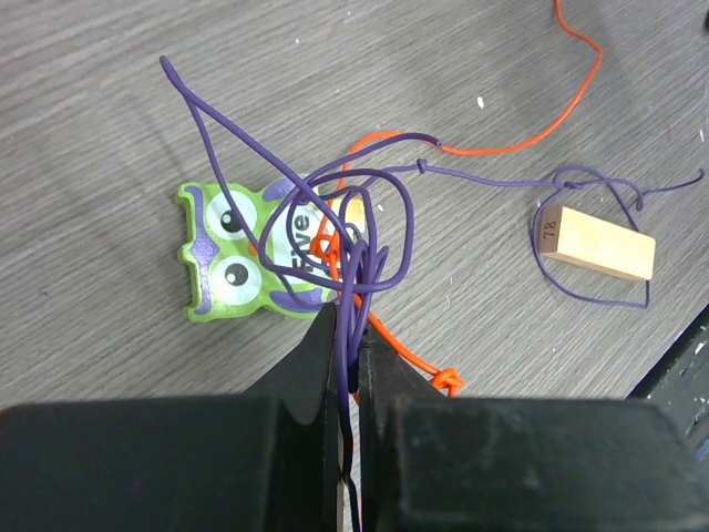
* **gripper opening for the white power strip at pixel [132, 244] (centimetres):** White power strip not found.
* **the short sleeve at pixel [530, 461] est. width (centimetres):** Short sleeve not found.
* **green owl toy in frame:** Yes.
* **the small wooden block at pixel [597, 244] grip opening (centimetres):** 2.8
